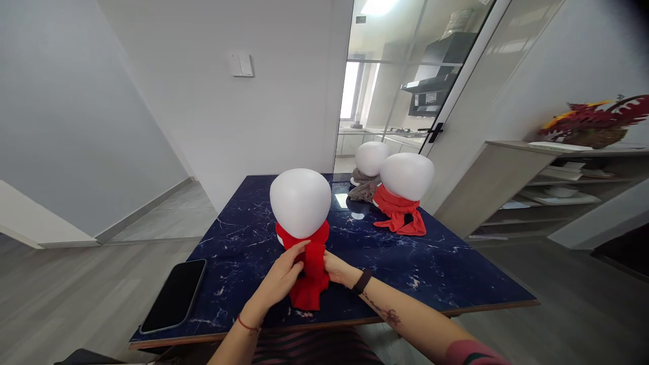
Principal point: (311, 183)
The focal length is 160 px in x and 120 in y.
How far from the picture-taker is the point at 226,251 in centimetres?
45.5

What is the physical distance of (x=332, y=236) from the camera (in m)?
0.51

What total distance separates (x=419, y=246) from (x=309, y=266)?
13.86 inches

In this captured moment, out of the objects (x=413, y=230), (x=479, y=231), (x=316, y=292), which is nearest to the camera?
(x=316, y=292)

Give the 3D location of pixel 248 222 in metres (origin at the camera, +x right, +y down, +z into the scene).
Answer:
(-0.226, 0.188, 0.566)

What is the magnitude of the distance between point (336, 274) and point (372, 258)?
0.457 ft

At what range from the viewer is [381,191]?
0.62m

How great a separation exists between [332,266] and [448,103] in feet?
4.52

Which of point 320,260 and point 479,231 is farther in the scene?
point 479,231

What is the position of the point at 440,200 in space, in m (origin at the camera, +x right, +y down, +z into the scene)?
(1.065, 0.195, 1.302)

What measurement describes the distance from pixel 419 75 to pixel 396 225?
2.48m

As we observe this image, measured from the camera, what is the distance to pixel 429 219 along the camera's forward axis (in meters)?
0.59

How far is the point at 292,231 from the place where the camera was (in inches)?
14.59

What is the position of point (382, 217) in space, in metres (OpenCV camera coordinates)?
(0.267, 0.173, 0.590)

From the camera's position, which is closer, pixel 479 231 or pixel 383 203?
pixel 383 203

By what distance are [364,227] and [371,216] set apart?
0.08 metres

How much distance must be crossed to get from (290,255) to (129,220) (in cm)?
241.5

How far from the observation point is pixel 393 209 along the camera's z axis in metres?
0.58

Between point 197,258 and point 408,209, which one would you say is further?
point 408,209

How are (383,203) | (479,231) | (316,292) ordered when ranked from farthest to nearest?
(479,231) → (383,203) → (316,292)

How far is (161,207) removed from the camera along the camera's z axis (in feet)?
6.07

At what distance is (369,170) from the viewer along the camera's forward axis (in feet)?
2.33

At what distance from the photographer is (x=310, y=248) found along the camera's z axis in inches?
13.78
